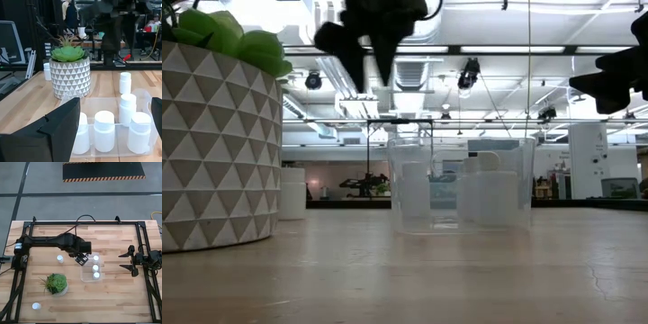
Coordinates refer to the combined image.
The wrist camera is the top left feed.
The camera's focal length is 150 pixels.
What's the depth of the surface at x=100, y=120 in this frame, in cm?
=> It's about 25.6 centimetres away.
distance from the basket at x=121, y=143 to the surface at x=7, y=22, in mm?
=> My estimate is 2438 millimetres.
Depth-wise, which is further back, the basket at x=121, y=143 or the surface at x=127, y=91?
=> Farther: the surface at x=127, y=91
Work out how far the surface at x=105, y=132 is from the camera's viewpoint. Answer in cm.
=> It's about 24.6 centimetres away.
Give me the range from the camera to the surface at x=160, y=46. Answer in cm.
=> It's about 329.7 centimetres away.
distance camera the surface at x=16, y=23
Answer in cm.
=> Roughly 241.5 centimetres from the viewpoint.
